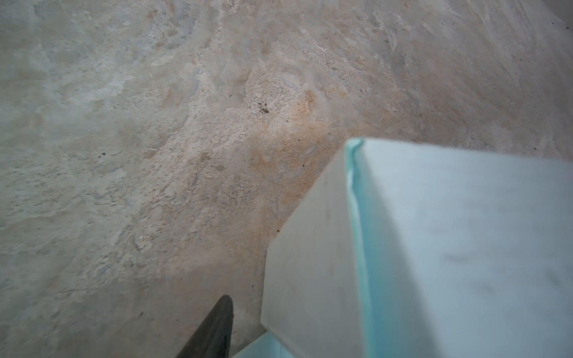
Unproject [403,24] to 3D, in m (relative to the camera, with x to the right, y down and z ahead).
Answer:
(0.157, -0.191, 0.247)

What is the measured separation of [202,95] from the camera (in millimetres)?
157

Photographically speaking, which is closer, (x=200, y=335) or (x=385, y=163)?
(x=385, y=163)

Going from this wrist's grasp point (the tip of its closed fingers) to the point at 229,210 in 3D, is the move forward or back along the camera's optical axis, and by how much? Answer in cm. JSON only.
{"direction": "forward", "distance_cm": 3.9}

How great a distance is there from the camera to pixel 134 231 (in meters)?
0.12

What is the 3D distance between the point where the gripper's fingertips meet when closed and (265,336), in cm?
3.3

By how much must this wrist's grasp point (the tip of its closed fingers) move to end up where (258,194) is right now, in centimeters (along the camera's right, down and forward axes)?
(-1.2, -4.8, 4.7)

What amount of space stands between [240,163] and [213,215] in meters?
0.04

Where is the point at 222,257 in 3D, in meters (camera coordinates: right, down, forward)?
(-0.034, 0.039, 0.123)

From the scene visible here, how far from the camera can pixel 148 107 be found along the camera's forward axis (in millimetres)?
145

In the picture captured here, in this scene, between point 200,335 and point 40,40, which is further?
point 40,40

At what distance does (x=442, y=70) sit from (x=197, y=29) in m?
0.27

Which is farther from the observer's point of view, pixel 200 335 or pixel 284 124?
pixel 284 124

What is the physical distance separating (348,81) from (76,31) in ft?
0.74

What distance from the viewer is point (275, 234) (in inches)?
5.28

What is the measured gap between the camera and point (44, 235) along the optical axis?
0.11 m

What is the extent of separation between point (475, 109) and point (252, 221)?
27.4 cm

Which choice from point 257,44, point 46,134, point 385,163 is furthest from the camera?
point 257,44

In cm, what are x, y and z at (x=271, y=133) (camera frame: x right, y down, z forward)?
(-0.5, -4.2, 15.9)

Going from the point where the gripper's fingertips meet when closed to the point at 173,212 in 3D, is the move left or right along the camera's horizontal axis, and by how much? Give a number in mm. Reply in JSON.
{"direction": "left", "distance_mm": 64}

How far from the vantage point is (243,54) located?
17.9cm

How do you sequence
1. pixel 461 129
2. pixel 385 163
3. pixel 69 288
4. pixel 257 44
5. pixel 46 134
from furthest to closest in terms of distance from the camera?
1. pixel 461 129
2. pixel 257 44
3. pixel 46 134
4. pixel 69 288
5. pixel 385 163

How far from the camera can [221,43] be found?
178 millimetres

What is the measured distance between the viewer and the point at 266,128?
15.9 cm

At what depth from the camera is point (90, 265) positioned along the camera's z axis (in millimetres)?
109

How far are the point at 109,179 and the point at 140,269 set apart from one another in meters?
0.06

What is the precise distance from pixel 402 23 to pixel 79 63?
1.090 ft
